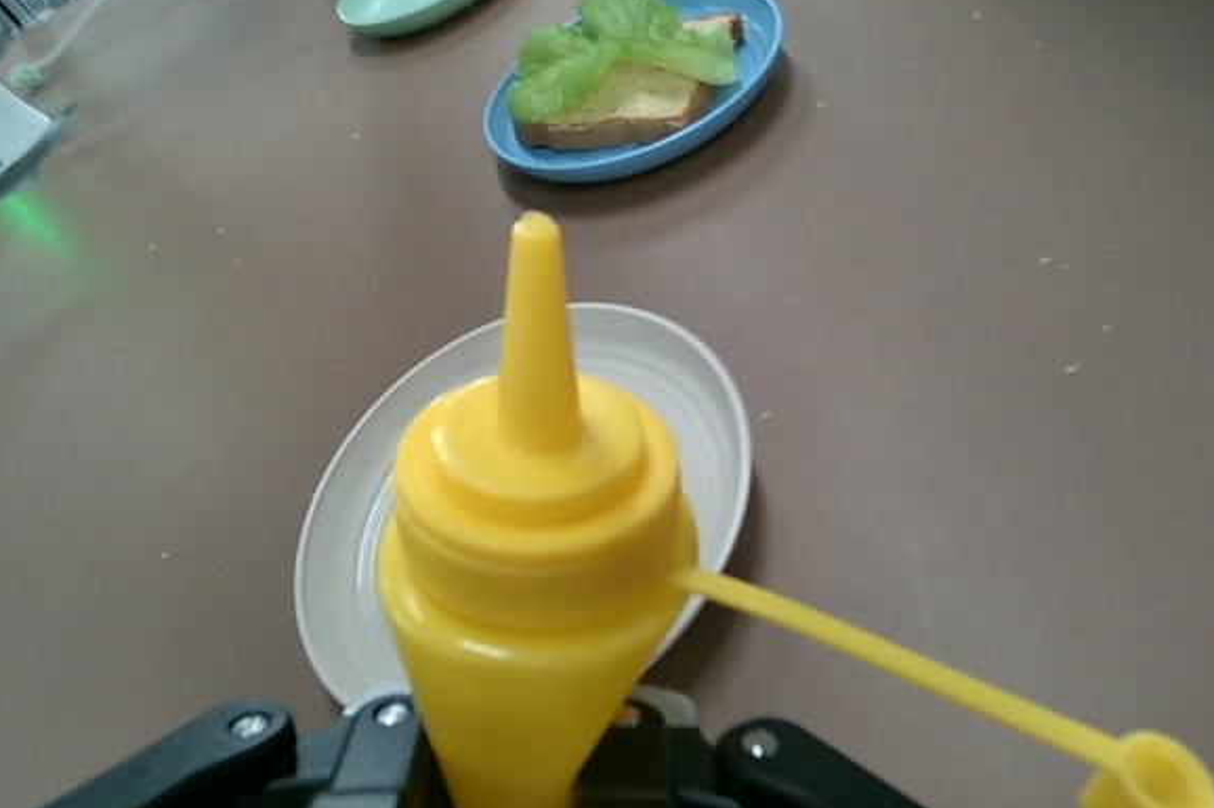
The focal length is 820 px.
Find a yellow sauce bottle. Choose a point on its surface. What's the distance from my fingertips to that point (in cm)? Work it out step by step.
Where the fingertips would meet: pixel (550, 658), depth ≈ 16.4 cm
Yellow sauce bottle: pixel (540, 532), depth ≈ 9.4 cm
Ahead = object depth − fingertip depth = 9.4 − 16.4 = -7.0 cm
Right of the fingertips ≈ 0.3 cm
Down from the fingertips ≈ -4.0 cm
Distance = √(ahead² + right² + down²) = √((-7.0)² + 0.3² + (-4.0)²) = 8.1 cm
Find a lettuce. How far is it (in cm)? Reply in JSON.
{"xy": [629, 24], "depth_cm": 51.1}
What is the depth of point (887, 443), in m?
0.310
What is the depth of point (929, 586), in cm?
27.0
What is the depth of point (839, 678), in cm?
26.2
